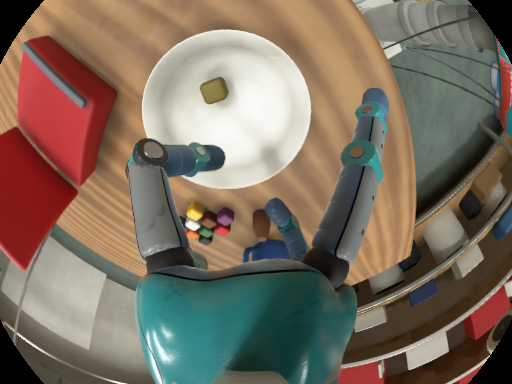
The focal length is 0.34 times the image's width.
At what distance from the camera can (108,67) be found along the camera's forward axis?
110 millimetres

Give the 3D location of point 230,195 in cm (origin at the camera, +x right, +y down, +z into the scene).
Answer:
(-3.7, 0.5, 25.0)

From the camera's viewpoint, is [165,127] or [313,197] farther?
[313,197]

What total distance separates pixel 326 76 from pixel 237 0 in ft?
0.393

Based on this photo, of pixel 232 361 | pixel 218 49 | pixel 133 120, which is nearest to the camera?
pixel 232 361

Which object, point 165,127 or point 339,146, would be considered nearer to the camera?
point 165,127

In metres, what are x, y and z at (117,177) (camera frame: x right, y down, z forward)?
(-0.227, -0.024, 0.218)

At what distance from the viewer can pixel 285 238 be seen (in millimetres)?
125

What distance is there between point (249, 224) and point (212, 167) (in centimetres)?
21.6

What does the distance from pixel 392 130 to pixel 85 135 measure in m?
0.388

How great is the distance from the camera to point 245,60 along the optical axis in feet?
0.403

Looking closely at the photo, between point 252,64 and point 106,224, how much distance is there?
1.487 ft

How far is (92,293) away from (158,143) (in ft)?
20.055

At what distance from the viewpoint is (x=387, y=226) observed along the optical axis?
33.3 centimetres

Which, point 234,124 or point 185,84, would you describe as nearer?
point 185,84

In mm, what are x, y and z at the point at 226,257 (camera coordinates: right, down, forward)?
(-70, 155, 384)

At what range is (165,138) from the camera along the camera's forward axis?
154 mm

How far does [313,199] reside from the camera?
26.0 cm

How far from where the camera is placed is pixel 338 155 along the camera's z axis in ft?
0.678

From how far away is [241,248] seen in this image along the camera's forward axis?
13.96 inches

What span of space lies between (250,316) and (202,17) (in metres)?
0.206

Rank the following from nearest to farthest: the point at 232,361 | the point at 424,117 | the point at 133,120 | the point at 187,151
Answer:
the point at 232,361 → the point at 187,151 → the point at 133,120 → the point at 424,117

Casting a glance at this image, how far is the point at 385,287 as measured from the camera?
110.8 centimetres
